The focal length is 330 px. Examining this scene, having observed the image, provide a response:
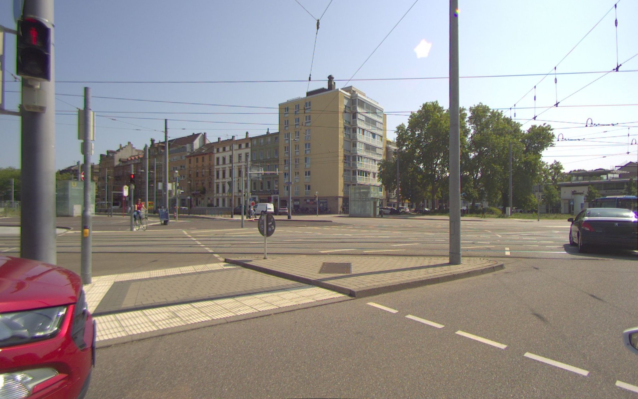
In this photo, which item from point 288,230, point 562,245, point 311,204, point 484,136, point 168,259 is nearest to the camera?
point 168,259

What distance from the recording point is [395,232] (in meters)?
16.2

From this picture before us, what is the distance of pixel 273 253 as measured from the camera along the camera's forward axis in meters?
8.53

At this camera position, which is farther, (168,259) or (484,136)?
(484,136)

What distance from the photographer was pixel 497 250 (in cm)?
988

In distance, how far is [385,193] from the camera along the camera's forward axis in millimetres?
78538

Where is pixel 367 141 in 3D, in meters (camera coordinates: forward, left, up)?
(67.92, -9.43, 12.08)

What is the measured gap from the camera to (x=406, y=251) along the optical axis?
9.80 meters

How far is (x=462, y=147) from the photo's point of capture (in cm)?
5510

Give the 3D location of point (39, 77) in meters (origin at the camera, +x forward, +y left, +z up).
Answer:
(3.51, 3.02, 1.28)

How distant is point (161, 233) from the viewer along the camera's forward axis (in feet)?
49.9

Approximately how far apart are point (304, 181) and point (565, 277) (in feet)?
198

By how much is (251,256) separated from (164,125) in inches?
809

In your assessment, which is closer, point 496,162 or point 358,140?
point 496,162

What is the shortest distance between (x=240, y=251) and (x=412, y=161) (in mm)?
52631

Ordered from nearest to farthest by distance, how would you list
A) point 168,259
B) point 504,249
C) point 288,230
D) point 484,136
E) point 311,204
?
point 168,259
point 504,249
point 288,230
point 484,136
point 311,204

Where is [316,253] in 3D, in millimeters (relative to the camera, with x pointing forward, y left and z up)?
(8436, 117, -1287)

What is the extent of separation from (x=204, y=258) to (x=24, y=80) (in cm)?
577

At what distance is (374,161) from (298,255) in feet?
211

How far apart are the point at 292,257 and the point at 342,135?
5694 cm

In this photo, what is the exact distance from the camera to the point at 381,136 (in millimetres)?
76605

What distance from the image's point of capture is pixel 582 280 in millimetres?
6379

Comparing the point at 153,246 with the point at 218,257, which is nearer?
the point at 218,257
